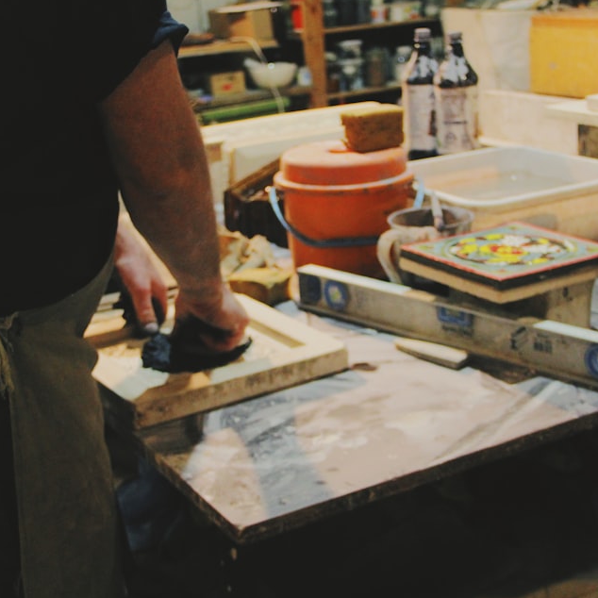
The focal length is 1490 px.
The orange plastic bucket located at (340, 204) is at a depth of 2.13 m.
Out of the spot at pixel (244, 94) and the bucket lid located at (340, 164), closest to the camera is the bucket lid located at (340, 164).
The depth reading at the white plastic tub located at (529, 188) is 2.33 m.
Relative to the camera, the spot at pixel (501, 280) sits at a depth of 1.83 m.
